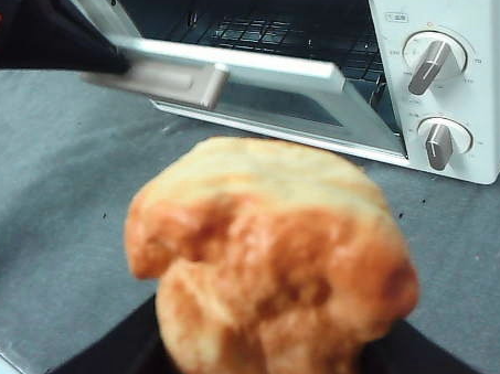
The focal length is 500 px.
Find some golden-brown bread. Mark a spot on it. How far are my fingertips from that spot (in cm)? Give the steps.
Where the fingertips would meet: pixel (263, 281), depth ≈ 12.3 cm
Golden-brown bread: pixel (273, 263), depth ≈ 7.7 cm
Ahead = object depth - fingertip depth = 7.7 - 12.3 = -4.6 cm
Right of the fingertips ≈ 0.1 cm
Down from the fingertips ≈ -1.4 cm
Distance = √(ahead² + right² + down²) = √((-4.6)² + 0.1² + (-1.4)²) = 4.8 cm
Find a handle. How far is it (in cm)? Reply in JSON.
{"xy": [273, 68], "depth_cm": 33.5}
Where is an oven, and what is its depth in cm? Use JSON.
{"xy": [492, 64], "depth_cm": 27.7}
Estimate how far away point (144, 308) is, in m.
0.10
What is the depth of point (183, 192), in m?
0.08
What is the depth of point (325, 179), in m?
0.10
